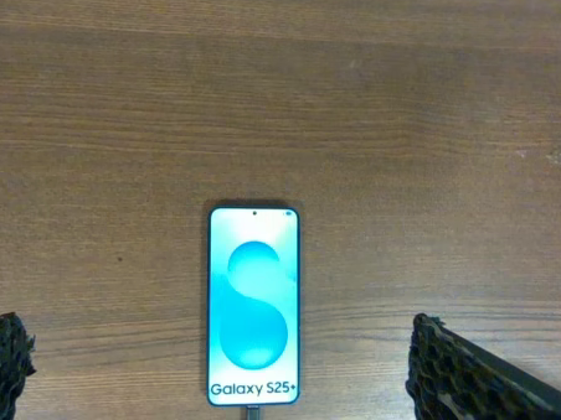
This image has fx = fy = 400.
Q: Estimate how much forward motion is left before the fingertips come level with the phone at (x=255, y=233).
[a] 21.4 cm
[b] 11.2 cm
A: a
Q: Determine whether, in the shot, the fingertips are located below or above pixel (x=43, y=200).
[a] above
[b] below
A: b
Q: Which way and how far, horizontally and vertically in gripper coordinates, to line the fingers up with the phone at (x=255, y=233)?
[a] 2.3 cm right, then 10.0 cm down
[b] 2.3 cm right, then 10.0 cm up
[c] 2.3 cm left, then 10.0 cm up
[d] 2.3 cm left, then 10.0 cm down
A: a
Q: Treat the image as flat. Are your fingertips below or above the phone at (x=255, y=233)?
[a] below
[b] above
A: a
